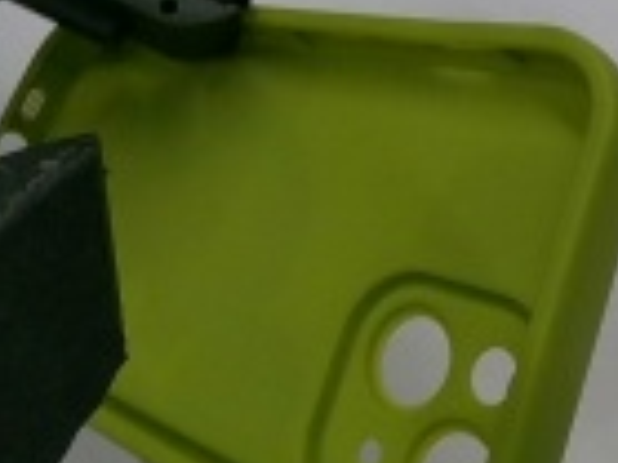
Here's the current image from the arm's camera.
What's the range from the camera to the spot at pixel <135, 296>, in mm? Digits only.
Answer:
183
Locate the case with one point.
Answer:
<349, 224>
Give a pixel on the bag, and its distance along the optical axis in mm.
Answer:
not in view
